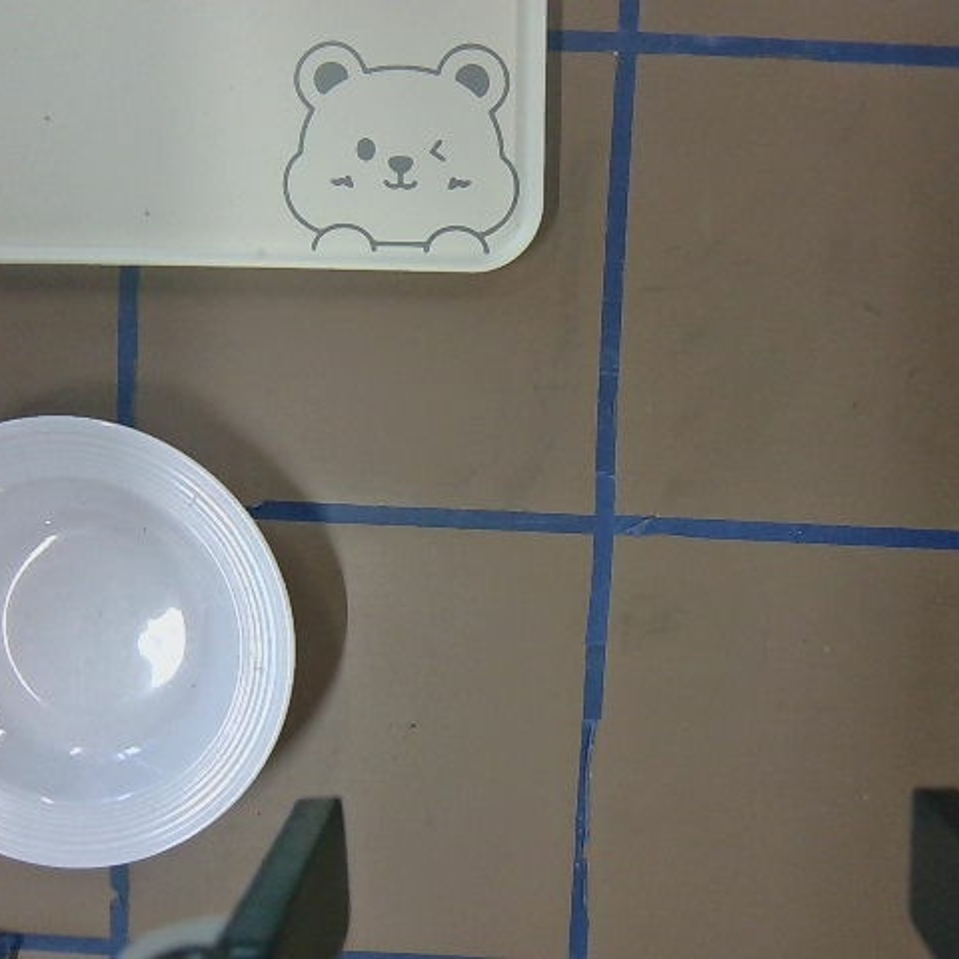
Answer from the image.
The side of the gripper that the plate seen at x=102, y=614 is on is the left.
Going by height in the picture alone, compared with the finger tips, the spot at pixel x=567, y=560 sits higher.
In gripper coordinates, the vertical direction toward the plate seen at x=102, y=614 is down.
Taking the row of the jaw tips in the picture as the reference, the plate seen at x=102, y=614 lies above it.
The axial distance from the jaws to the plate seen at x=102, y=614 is 31.4 cm.
